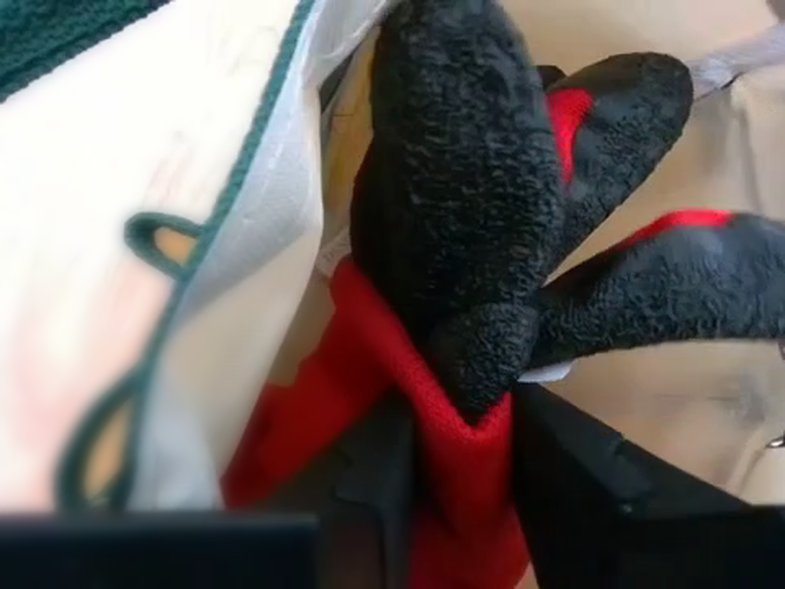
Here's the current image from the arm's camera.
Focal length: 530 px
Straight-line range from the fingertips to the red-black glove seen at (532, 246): 0.039 metres.
